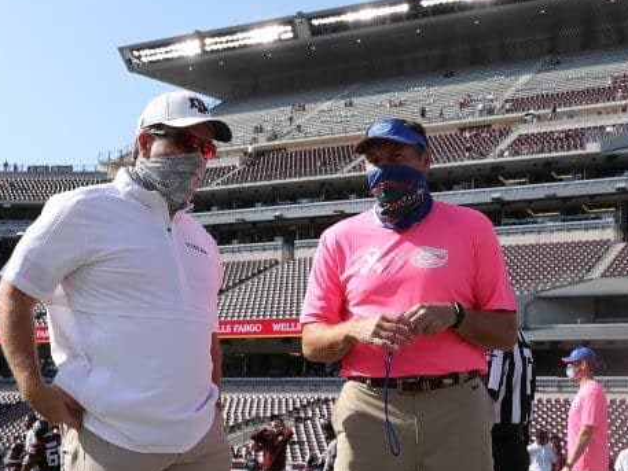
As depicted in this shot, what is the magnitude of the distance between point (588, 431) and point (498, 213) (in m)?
40.4

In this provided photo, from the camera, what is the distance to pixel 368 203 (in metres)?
47.8

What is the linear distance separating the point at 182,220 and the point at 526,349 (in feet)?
11.8

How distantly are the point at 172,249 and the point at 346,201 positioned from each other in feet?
157

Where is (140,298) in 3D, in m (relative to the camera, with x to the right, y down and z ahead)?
(-0.54, 0.20, 3.29)

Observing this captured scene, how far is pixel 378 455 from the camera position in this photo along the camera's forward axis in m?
3.67

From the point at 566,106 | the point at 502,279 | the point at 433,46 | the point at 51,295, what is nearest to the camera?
the point at 51,295

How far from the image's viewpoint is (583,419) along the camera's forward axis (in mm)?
9206

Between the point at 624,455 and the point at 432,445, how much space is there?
46.0ft

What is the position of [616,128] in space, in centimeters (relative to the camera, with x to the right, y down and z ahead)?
(1340, -473, 4742)

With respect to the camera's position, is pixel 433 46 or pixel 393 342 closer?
pixel 393 342

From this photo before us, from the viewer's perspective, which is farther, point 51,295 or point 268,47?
point 268,47

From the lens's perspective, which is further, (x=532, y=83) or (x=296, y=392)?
(x=532, y=83)

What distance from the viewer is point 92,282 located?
10.8ft

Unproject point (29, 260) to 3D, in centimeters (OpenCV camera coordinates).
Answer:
(-87, 8, 319)

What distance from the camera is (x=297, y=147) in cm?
5822

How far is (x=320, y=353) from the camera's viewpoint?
156 inches

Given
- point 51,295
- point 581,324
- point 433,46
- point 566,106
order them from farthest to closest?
1. point 433,46
2. point 566,106
3. point 581,324
4. point 51,295

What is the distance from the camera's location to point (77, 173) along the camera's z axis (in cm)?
6204

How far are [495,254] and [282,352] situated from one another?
4234 cm

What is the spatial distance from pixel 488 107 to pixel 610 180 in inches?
443

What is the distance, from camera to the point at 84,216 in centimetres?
328

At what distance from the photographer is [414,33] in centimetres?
6171
